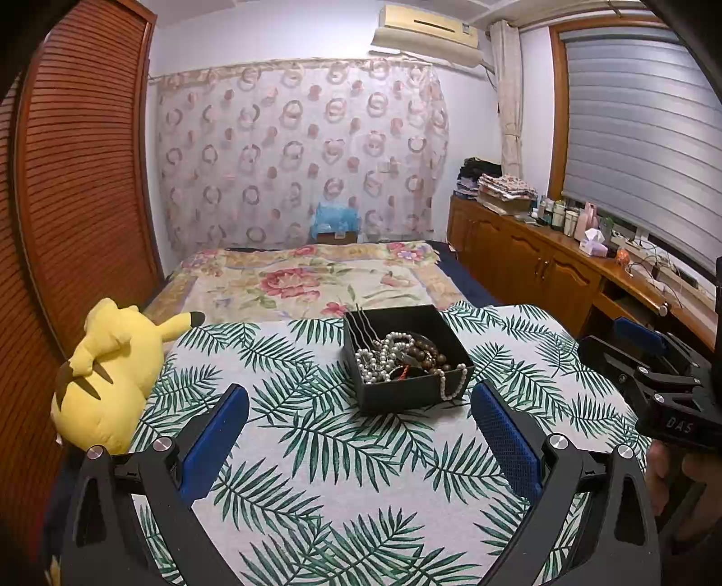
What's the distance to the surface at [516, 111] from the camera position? Its depth is about 58.9 in.
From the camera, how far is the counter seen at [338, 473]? About 9.1 in from the camera.
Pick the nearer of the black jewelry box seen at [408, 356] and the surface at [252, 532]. Going with the surface at [252, 532].
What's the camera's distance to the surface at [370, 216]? That's 84.1 in.
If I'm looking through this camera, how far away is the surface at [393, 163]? 76.5 in, roughly.
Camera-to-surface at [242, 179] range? Close to 70.2 in.
